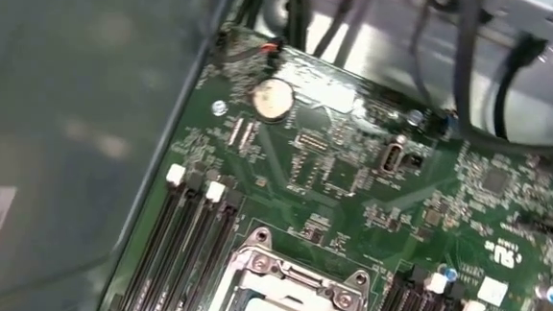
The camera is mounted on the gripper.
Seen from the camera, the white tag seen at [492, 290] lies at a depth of 20 centimeters.
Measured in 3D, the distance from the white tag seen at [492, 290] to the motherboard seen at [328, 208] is 10 centimeters.
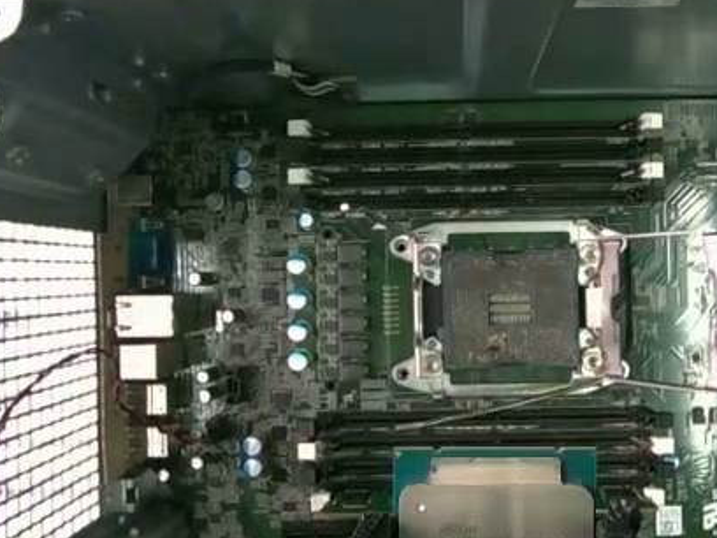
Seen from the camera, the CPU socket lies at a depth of 30 centimeters.
